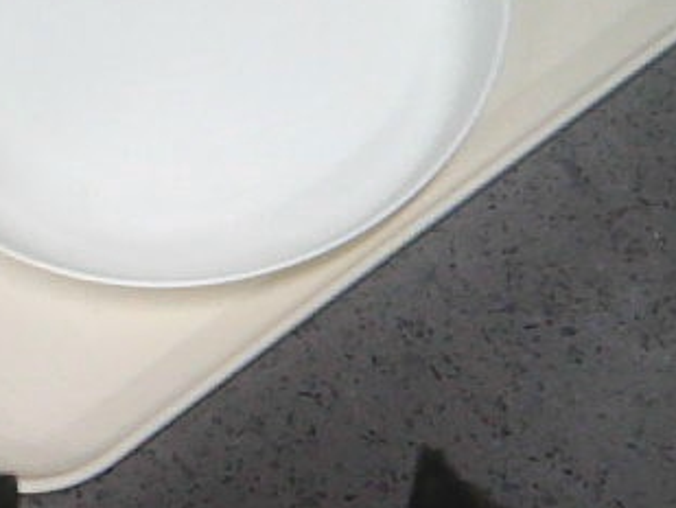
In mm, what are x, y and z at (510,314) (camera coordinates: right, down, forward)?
(45, 16, 289)

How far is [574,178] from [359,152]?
59 mm

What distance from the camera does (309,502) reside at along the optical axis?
266 mm

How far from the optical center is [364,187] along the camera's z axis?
29.6 cm

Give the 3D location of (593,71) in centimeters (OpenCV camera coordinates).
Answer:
(7.2, -5.2, 31.9)

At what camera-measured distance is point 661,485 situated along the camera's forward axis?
27.2 centimetres

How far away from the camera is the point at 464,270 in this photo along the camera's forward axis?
294 mm

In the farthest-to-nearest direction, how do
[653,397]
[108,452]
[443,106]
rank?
[443,106]
[653,397]
[108,452]

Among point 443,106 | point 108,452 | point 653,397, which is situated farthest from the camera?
point 443,106

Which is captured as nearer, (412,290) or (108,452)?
(108,452)

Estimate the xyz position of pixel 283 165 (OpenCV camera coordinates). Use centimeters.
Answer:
(-1.5, -2.5, 30.0)

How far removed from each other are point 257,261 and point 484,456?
0.250ft

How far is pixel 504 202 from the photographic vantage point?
0.303 m

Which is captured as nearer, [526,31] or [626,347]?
[626,347]

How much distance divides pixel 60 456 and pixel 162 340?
0.040 metres

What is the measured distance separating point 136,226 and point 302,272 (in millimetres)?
47

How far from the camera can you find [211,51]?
0.315m

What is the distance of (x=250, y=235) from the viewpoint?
29.0 centimetres

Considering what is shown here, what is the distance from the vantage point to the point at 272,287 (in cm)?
28.5

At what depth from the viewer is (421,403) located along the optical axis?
0.278 meters

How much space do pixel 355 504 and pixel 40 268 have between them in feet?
0.346

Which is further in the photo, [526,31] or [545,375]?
[526,31]

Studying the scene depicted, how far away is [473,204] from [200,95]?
0.083 meters
